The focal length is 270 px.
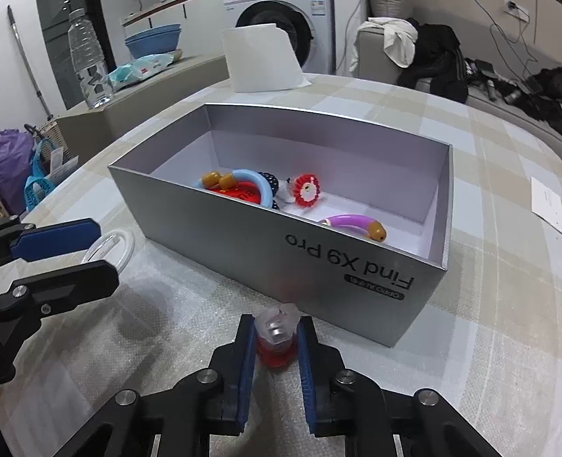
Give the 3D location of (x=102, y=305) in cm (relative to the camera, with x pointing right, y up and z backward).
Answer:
(-11.6, -4.7, -14.3)

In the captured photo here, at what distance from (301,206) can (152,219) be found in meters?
0.100

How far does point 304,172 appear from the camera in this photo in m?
0.196

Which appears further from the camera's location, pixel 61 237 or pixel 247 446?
pixel 61 237

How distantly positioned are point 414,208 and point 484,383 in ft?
0.386

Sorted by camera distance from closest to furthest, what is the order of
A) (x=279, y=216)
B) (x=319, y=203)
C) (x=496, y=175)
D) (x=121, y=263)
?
(x=279, y=216), (x=121, y=263), (x=319, y=203), (x=496, y=175)

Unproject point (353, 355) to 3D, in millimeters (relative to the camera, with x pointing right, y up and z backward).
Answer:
(35, -60, -115)

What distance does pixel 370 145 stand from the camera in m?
0.156

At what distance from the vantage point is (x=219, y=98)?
0.410 meters

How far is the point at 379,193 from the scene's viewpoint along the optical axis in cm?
17.4

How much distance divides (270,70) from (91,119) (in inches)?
13.36

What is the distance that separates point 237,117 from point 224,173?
0.055 meters

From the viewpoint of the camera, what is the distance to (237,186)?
0.559 feet

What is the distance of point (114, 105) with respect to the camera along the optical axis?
37.0 cm

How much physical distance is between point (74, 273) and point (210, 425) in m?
0.083

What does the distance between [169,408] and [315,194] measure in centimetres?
16.0

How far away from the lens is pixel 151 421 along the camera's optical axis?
0.056 m

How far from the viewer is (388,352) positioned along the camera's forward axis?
0.374ft

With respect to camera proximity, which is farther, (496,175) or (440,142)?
(496,175)

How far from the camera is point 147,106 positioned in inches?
16.70

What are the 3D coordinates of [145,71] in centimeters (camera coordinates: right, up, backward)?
(-29.1, 35.2, -46.8)

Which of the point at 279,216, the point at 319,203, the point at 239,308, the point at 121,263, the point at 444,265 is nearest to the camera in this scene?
the point at 444,265

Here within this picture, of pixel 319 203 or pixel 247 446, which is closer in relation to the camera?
pixel 247 446
